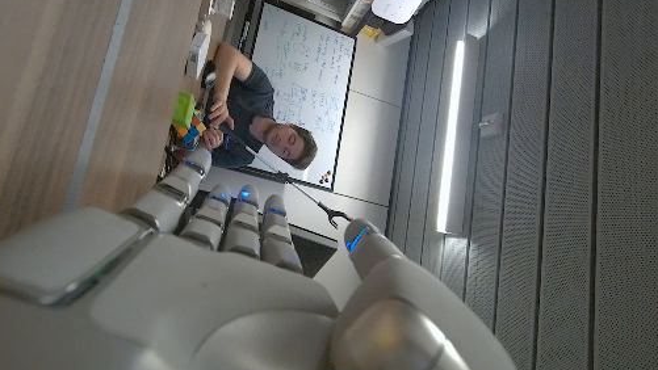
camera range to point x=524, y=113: 1.69 meters
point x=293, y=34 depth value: 2.19 meters
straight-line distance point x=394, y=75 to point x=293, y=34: 1.11 meters
